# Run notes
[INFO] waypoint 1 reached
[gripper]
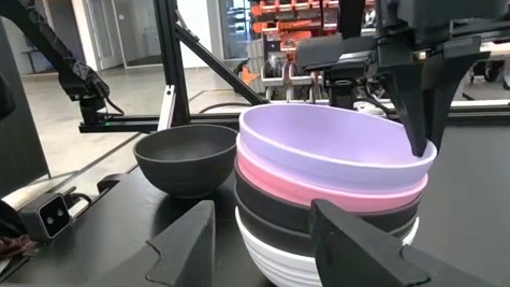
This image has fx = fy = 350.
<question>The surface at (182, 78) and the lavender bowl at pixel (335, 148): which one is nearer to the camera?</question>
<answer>It looks like the lavender bowl at pixel (335, 148) is nearer.</answer>
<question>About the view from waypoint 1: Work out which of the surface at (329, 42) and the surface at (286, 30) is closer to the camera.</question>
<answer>That's the surface at (329, 42).</answer>
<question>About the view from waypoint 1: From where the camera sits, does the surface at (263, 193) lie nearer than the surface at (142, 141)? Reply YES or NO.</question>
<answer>YES</answer>
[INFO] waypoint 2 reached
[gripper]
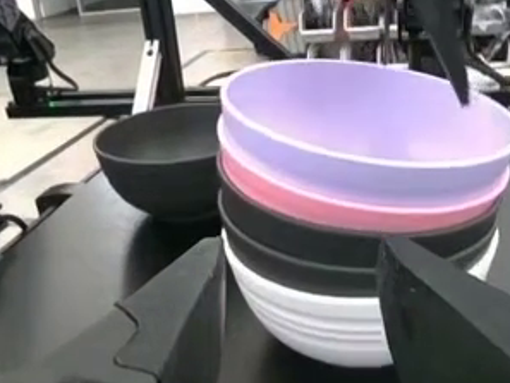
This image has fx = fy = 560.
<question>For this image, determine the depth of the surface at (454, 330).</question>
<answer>Estimated at 7.5 cm.</answer>
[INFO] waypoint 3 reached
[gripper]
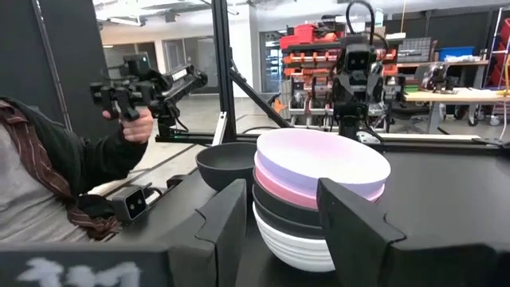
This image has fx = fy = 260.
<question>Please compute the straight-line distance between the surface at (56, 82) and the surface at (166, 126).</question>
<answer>Straight line: 187.5 cm.</answer>
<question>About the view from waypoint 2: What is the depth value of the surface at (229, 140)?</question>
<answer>It's 25.7 cm away.</answer>
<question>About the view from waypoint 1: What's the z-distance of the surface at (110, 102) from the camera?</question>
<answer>Depth: 87.4 cm.</answer>
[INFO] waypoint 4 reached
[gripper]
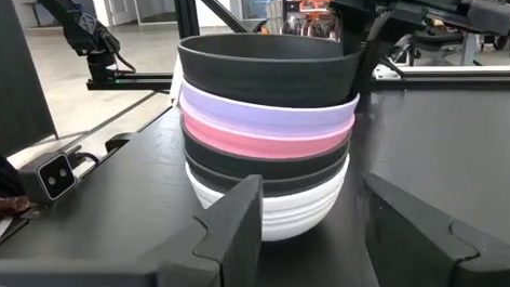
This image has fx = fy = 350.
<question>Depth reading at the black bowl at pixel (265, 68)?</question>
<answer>That's 21.5 cm.</answer>
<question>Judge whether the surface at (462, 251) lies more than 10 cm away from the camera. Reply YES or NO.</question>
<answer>NO</answer>
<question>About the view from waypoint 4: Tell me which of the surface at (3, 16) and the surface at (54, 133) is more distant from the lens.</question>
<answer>The farther one is the surface at (54, 133).</answer>
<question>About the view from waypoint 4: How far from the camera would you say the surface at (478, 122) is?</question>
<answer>Approximately 50.4 cm.</answer>
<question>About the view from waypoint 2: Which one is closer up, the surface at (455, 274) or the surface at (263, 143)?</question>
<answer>I'd say the surface at (455, 274).</answer>
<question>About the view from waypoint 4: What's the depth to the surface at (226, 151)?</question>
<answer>24.5 cm or so.</answer>
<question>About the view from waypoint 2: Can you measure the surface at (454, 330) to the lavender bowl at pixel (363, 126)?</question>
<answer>I'd say 27.6 cm.</answer>
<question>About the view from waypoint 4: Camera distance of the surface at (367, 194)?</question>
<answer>9.5 cm or so.</answer>
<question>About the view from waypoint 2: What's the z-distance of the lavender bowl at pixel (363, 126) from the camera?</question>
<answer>The camera is 34.2 cm from the lavender bowl at pixel (363, 126).</answer>
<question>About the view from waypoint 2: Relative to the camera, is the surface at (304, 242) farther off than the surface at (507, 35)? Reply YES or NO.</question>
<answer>NO</answer>
